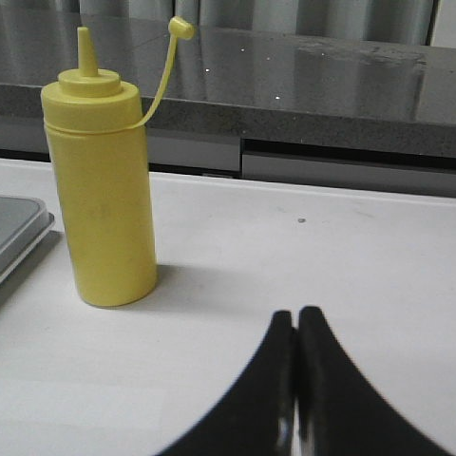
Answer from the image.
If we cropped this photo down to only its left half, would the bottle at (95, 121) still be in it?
yes

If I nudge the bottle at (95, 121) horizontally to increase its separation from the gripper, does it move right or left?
left

